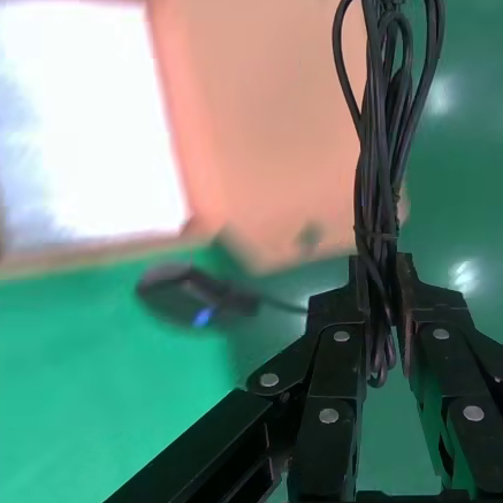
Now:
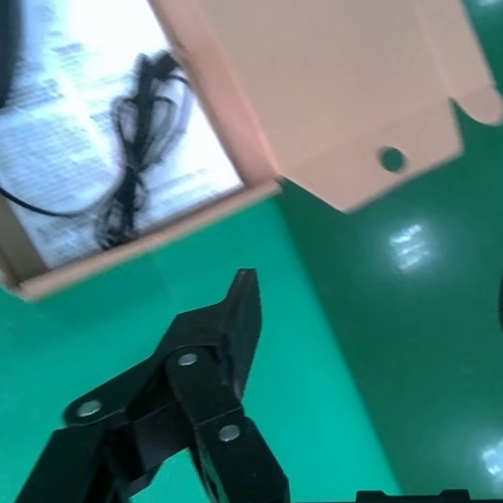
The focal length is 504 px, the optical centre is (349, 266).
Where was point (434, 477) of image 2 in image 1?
out of view
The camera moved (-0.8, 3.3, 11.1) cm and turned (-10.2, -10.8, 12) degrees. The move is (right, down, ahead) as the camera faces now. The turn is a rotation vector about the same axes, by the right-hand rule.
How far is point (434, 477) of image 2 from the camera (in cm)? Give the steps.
Same point in image 1: out of view, so can't triangulate
Depth ≈ 48.2 cm
